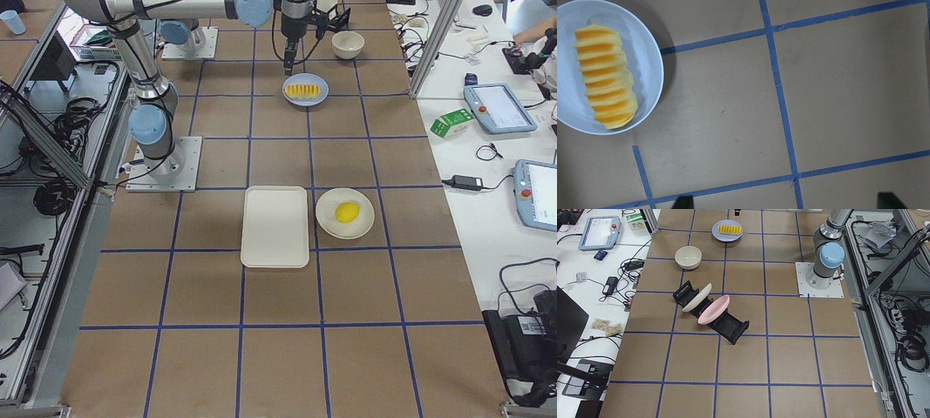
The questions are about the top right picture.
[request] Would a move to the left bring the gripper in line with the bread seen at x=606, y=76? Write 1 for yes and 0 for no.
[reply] 1
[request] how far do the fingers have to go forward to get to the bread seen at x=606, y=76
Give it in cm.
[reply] Approximately 27.2 cm.
